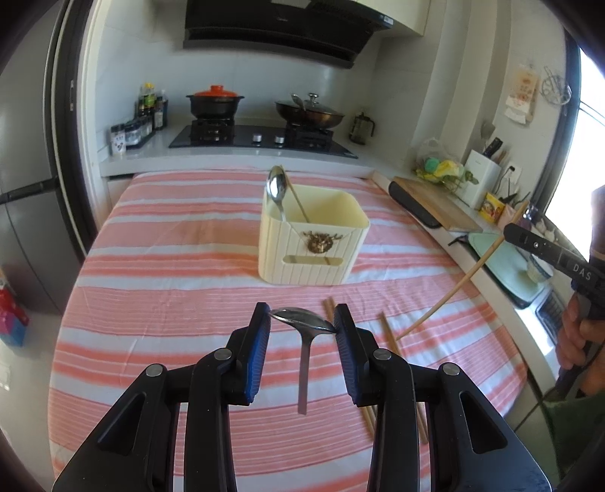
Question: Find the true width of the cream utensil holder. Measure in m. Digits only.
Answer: 0.157

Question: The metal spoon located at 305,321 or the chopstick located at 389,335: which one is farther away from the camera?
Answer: chopstick

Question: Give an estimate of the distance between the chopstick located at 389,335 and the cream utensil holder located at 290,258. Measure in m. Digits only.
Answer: 0.203

